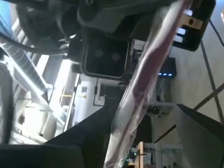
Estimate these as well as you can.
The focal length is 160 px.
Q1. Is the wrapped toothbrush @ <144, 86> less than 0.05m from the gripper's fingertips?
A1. yep

